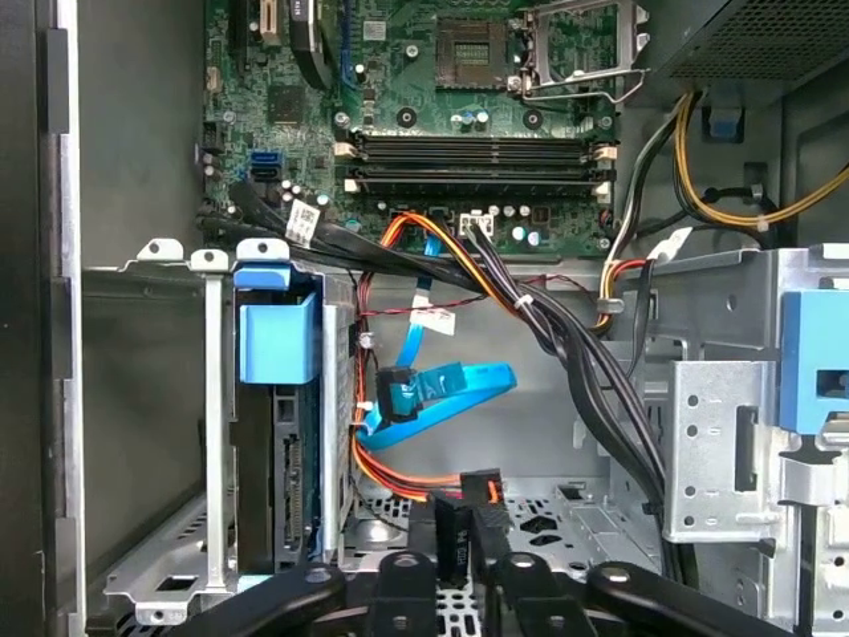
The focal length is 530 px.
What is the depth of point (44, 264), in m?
0.158
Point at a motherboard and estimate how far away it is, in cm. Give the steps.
Position in the image: (419, 125)
Opposite edges: (204, 118), (615, 133)
Size in the image = sqrt((615 - 204)^2 + (133 - 118)^2) = 411 px
Physical size ≈ 24.3 cm
Distance = focal length * physical size / size in the image = 530 * 24.3 / 411 = 31.3 cm
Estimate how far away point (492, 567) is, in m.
0.113
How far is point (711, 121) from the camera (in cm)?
32.1
